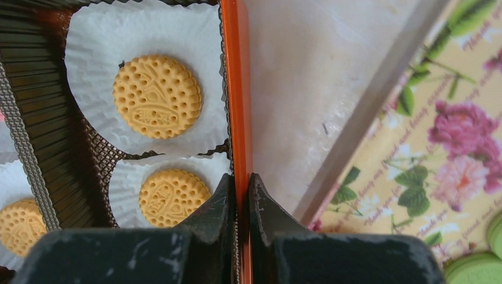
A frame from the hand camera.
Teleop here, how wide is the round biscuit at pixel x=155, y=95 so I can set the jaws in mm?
48 millimetres
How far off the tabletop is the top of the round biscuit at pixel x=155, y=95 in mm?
16 millimetres
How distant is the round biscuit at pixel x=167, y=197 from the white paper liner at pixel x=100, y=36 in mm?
100 millimetres
